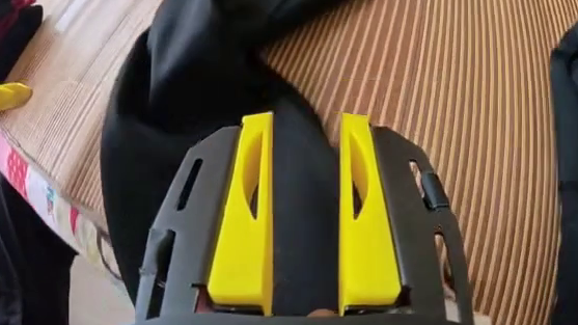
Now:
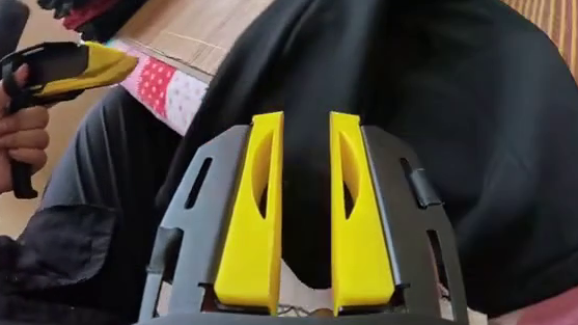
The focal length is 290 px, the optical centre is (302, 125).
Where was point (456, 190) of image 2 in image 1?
hidden
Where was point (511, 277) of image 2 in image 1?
out of view
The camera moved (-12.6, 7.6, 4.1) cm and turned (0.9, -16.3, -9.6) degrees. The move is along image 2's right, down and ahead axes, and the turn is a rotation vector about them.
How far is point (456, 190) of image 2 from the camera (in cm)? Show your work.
Match in image 1: hidden, so can't triangulate
Estimated depth ≈ 18.1 cm
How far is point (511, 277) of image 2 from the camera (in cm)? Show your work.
Match in image 1: out of view, so can't triangulate
Estimated depth ≈ 13.9 cm
